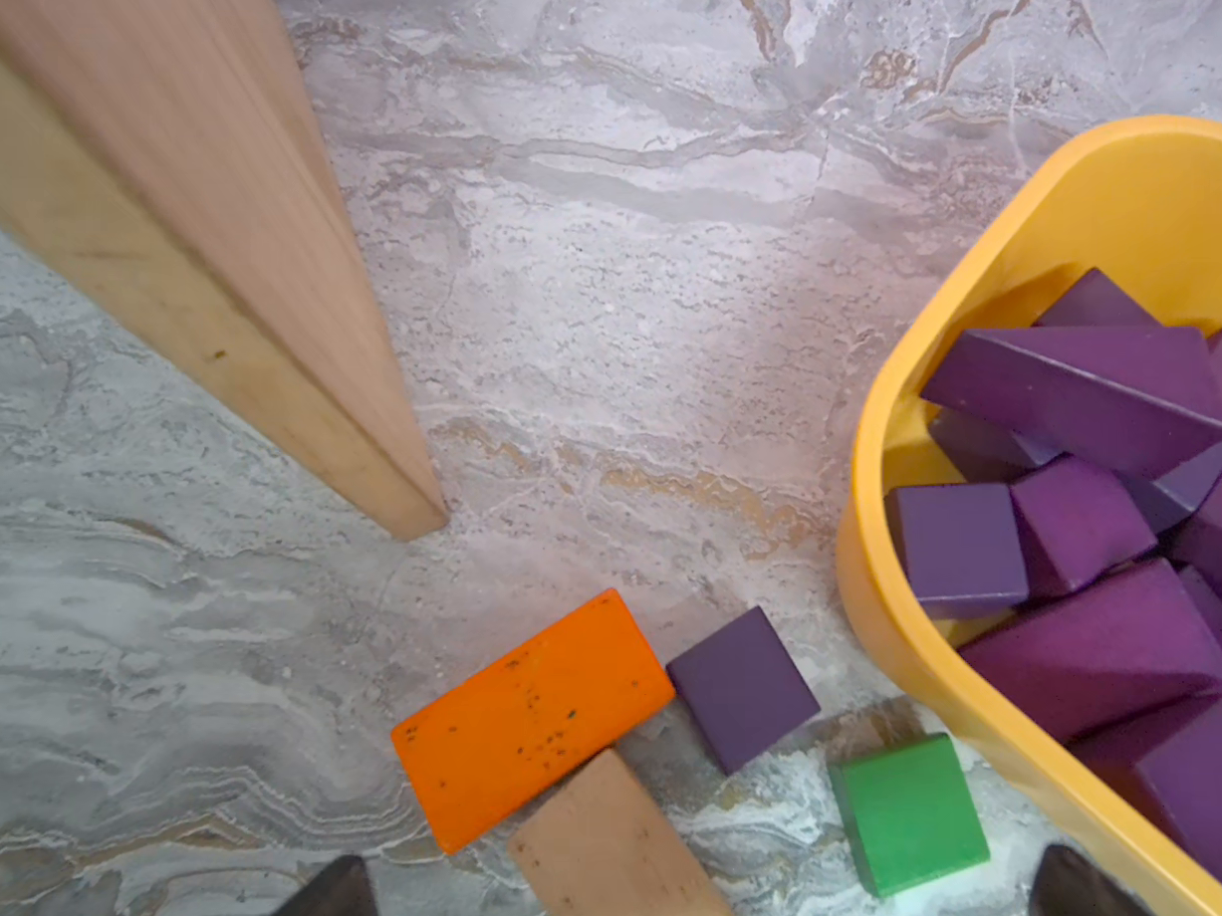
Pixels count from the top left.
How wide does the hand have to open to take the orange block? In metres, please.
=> 0.029 m.
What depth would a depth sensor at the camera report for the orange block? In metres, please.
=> 0.154 m.
